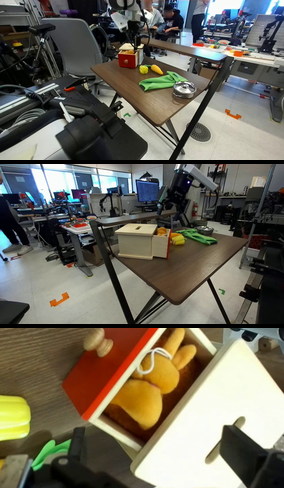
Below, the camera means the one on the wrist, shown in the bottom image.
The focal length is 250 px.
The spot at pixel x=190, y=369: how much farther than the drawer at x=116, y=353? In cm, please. 3.8
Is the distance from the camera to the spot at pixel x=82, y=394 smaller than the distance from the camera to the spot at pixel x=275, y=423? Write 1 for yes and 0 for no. 1
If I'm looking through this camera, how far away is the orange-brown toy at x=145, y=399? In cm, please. 21.4
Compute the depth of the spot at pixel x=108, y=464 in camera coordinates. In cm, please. 36.3
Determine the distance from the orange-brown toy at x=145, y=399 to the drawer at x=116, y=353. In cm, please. 4.7
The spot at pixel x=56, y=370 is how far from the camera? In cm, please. 26.9
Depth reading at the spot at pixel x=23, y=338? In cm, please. 24.0
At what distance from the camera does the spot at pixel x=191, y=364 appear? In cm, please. 25.4
